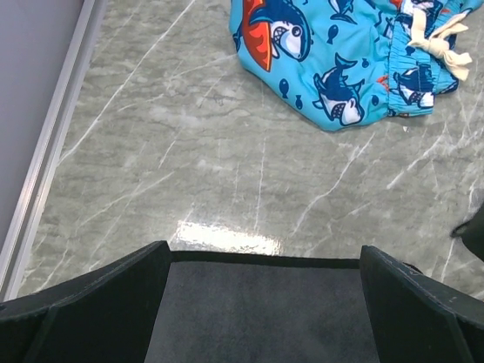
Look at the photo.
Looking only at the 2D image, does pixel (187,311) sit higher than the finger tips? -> no
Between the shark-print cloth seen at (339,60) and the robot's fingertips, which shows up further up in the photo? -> the shark-print cloth seen at (339,60)
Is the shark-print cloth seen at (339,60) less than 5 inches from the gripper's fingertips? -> no
